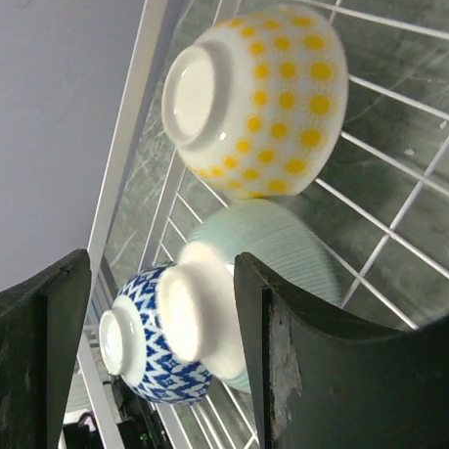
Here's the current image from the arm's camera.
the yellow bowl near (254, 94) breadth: 10.2 centimetres
